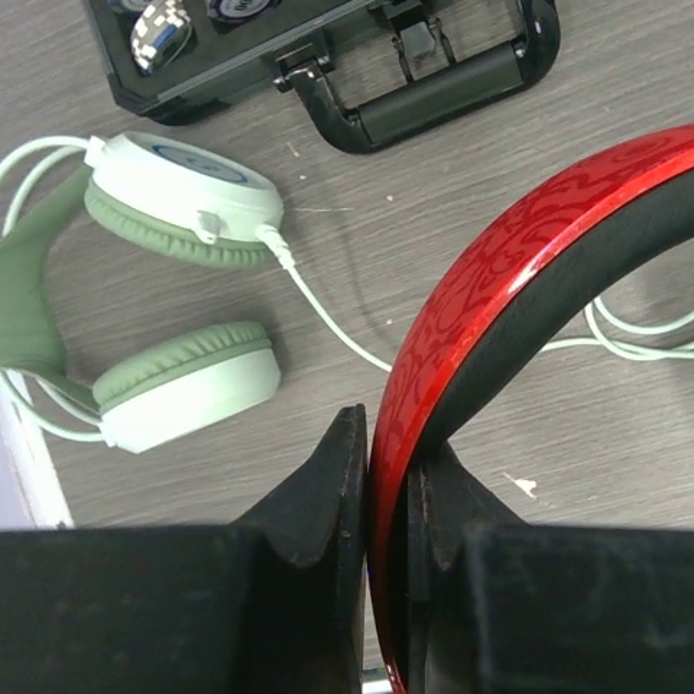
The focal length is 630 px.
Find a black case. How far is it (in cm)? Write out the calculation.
Pixel: (275, 51)
Edges: (107, 76), (544, 76)
Apparent size = 544 - 107 = 437 px
Physical size ≈ 23.8 cm
Distance from the camera = focal length × physical size / apparent size = 630 × 23.8 / 437 = 34.3 cm
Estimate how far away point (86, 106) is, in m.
0.406
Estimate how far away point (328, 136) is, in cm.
34.9
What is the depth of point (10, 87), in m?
0.416
